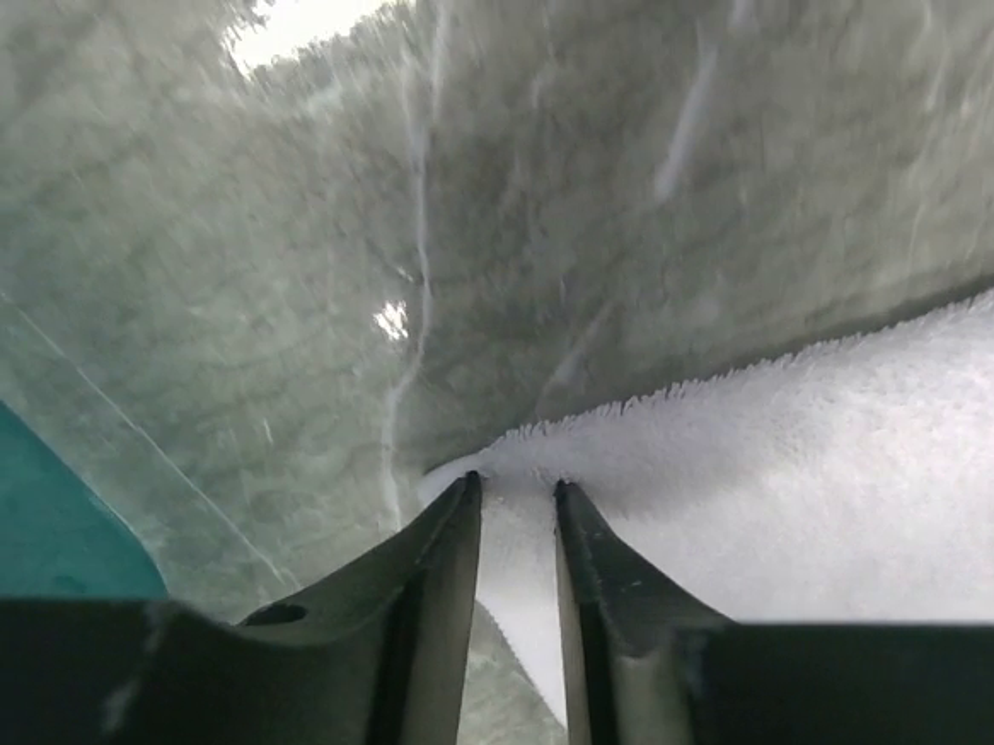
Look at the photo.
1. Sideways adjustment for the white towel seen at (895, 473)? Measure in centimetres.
right by 8.3
